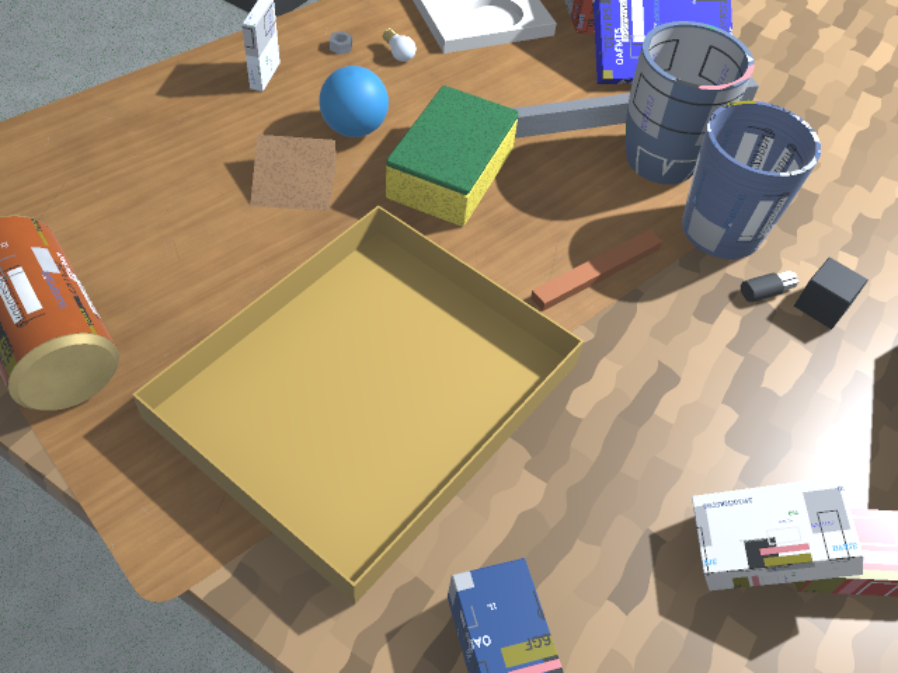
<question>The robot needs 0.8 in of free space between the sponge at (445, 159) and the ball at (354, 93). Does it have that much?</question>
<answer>yes</answer>
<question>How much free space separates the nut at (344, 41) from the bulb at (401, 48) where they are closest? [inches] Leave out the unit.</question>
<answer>1.1</answer>
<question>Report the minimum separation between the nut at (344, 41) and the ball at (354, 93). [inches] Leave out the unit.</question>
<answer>3.0</answer>
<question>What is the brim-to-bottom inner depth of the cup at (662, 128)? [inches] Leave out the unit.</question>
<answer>4.0</answer>
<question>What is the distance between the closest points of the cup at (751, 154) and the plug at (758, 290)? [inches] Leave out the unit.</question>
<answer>1.0</answer>
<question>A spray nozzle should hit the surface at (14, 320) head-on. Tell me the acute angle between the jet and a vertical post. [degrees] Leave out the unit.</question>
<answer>22</answer>
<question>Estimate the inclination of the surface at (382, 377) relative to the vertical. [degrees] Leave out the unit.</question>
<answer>90</answer>
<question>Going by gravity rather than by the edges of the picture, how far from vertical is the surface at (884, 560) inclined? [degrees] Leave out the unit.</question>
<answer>90</answer>
